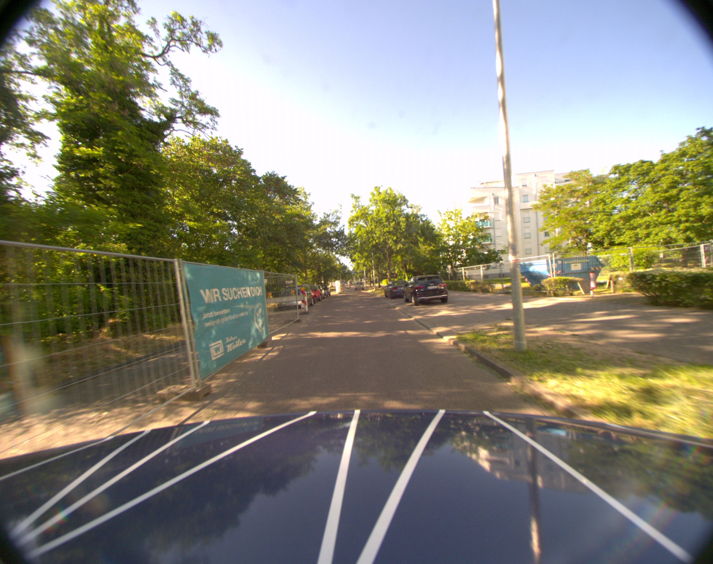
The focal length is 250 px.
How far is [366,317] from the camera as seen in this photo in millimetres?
11700

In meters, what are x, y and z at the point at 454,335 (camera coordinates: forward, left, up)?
(6.99, -2.68, -1.41)

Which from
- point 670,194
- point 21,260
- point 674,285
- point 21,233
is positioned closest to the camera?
point 21,233

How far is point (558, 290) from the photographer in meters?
11.1

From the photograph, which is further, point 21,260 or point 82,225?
point 21,260

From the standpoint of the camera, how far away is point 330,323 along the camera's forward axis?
34.5 feet

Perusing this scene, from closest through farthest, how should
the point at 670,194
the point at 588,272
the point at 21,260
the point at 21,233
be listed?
the point at 21,233, the point at 21,260, the point at 588,272, the point at 670,194

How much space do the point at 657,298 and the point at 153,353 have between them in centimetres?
1419

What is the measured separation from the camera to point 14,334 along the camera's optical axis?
483 cm

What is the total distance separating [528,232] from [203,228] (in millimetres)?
49393

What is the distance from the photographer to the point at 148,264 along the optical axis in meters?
8.60

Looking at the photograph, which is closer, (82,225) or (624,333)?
(82,225)

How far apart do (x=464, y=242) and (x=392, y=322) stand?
78.1 ft

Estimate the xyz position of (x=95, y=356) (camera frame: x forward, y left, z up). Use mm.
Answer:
(6221, 6529, -1768)

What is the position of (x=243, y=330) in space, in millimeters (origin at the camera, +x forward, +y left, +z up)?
(5224, 2387, -948)

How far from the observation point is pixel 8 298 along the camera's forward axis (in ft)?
15.8

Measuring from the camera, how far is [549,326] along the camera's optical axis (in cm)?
682

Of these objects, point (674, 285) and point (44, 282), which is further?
point (674, 285)

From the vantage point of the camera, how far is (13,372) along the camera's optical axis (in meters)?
5.24

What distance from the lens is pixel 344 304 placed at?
1884cm

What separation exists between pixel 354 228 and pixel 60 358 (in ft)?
79.8

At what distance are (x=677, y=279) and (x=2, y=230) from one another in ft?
47.8

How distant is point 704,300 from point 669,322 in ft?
4.26
